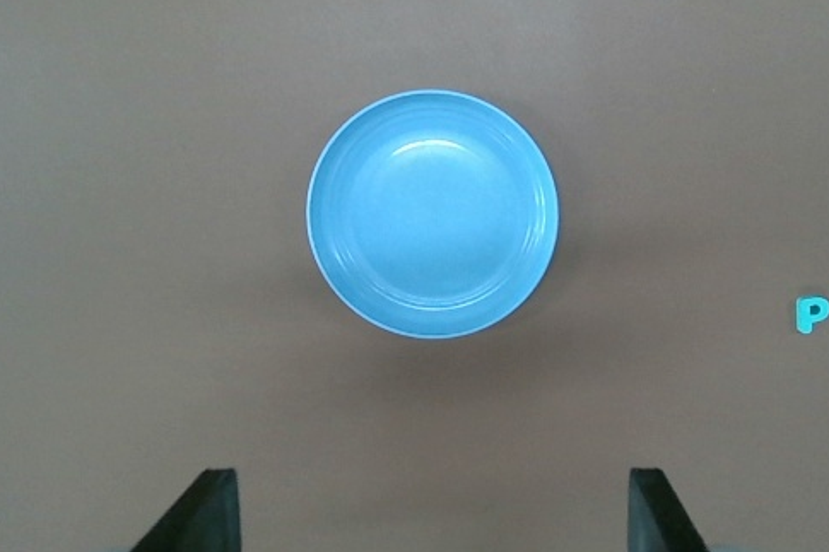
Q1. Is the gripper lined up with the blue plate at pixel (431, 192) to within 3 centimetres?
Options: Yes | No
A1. No

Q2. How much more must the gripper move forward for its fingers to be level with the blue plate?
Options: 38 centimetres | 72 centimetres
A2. 38 centimetres

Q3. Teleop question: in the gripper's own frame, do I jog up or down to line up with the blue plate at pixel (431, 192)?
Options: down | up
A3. up

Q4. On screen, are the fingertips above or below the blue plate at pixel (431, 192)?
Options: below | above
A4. below

